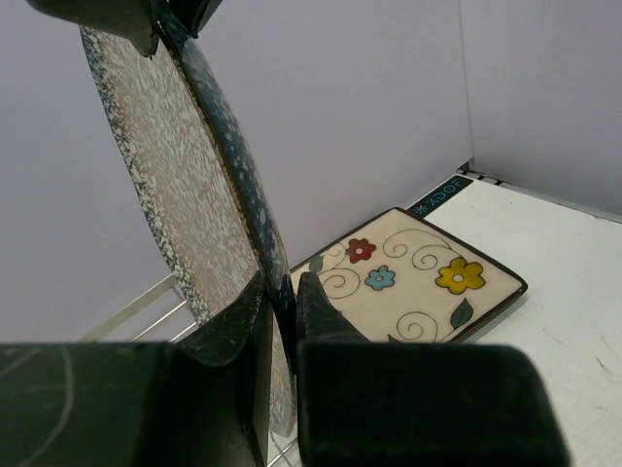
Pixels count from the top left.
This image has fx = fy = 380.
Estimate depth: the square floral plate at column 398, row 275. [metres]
about 0.438 metres

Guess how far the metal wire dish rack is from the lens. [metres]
about 0.429 metres

